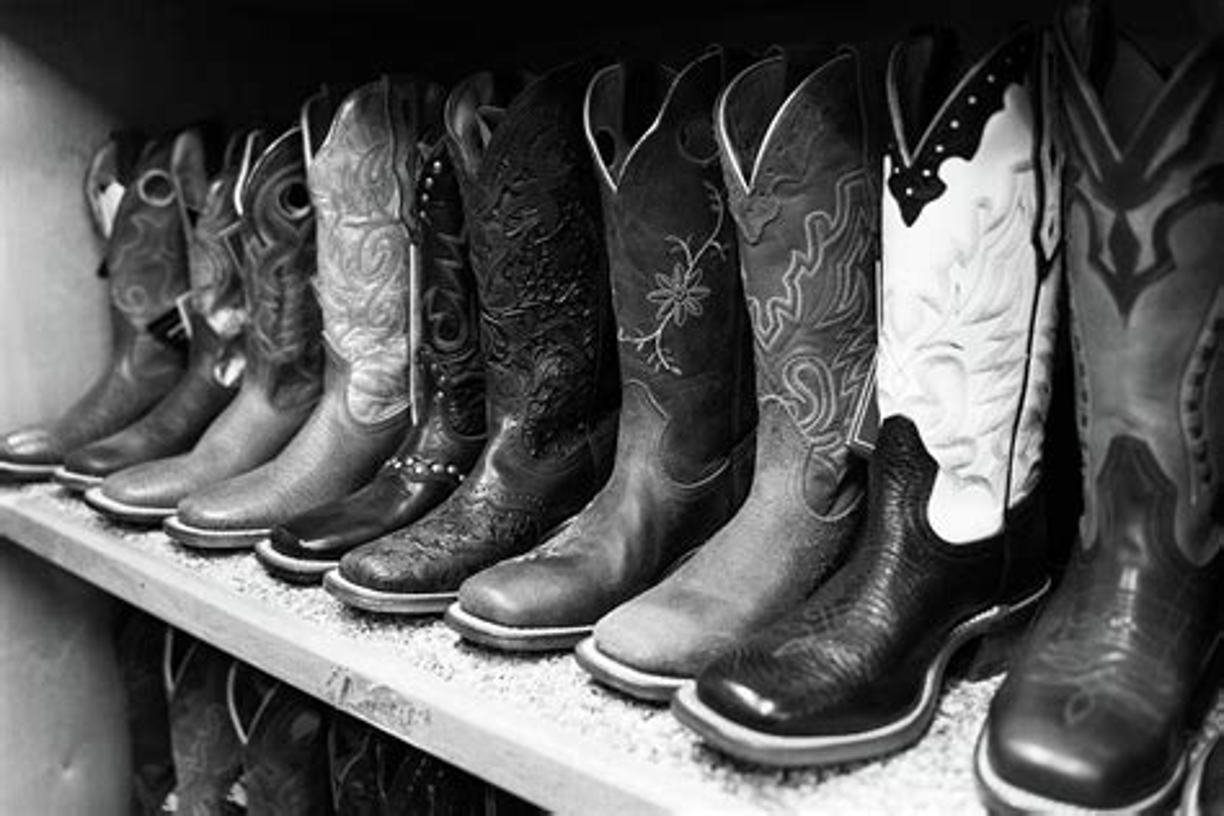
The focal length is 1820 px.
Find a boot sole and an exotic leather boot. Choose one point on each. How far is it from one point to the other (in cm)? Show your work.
Boot sole: pixel (858, 739), depth ~ 85.6 cm
Exotic leather boot: pixel (928, 432), depth ~ 92.2 cm
Difference in the image plane ~ 15.0 cm
Depth difference = 92.2 - 85.6 = 6.6 cm
Straight-line distance = sqrt(difference in the image plane**2 + depth difference**2) = sqrt(15.0**2 + 6.6**2) = 16.4 cm
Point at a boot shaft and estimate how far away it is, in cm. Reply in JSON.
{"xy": [972, 272], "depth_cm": 90.0}
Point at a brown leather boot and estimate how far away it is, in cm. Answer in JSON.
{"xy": [654, 365], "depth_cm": 105.6}
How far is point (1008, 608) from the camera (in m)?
0.95
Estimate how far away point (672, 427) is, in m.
1.06
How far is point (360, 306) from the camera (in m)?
1.24
